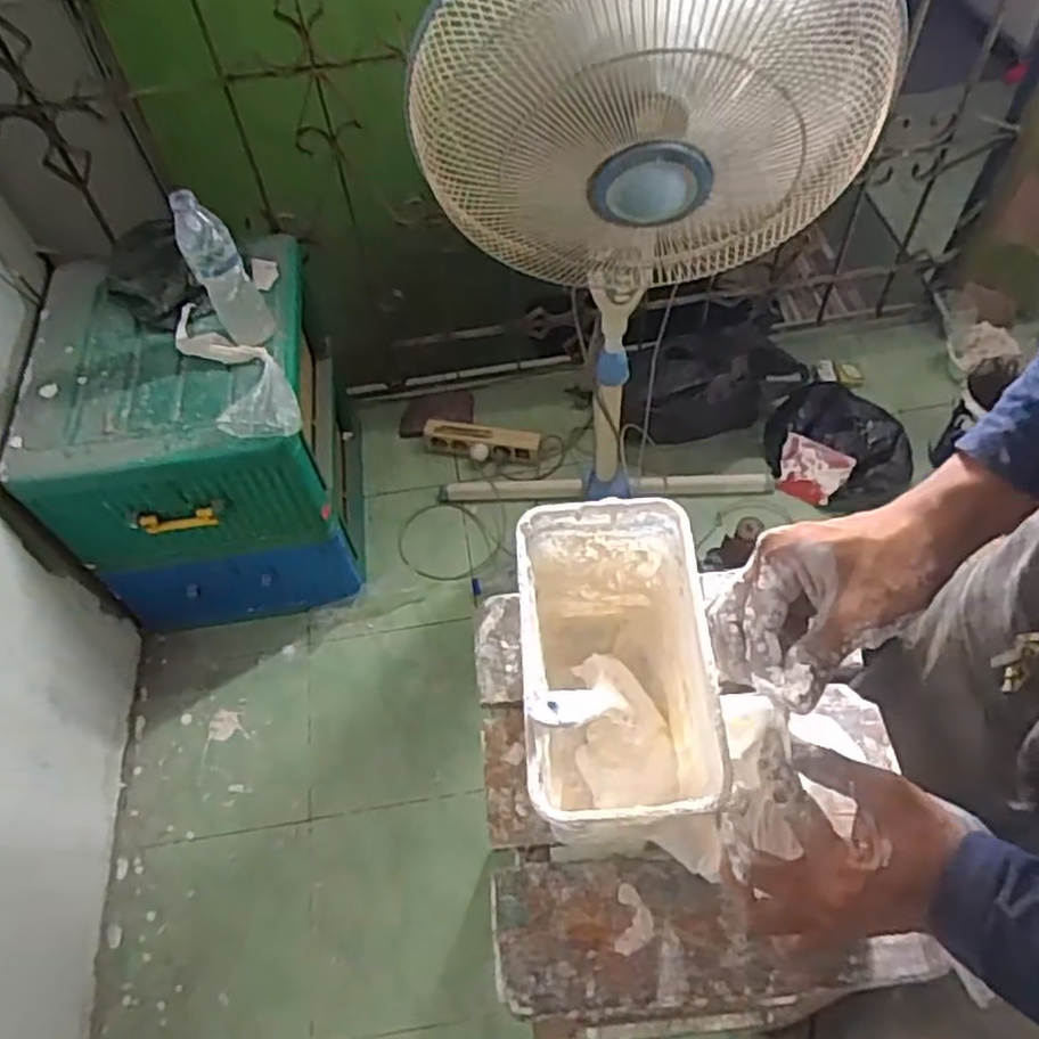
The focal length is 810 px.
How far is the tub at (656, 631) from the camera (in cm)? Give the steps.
Opposite edges: (599, 500), (632, 826)
Actual size ≈ 21.6 cm
Size in the image = sqrt((632 - 599)^2 + (826 - 500)^2) = 328 px
Distance from the camera = focal length * actual size / size in the image = 810 * 21.6 / 328 = 53.3 cm
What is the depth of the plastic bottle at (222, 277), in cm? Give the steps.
Opposite edges: (176, 190), (263, 346)
Actual size ≈ 23.4 cm
Size in the image = sqrt((263 - 176)^2 + (346 - 190)^2) = 179 px
Distance from the camera = focal length * actual size / size in the image = 810 * 23.4 / 179 = 105.9 cm
